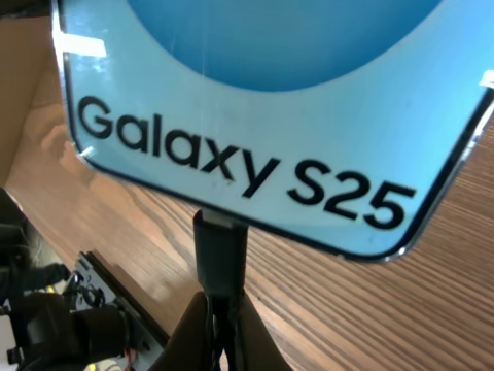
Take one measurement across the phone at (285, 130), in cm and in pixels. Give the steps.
Physical span ~ 7.2 cm
Opposite edges: (69, 130), (482, 130)
Apparent span = 482 - 69 = 413 px
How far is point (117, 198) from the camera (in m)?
0.510
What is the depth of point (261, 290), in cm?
34.4
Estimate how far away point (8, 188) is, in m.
0.761
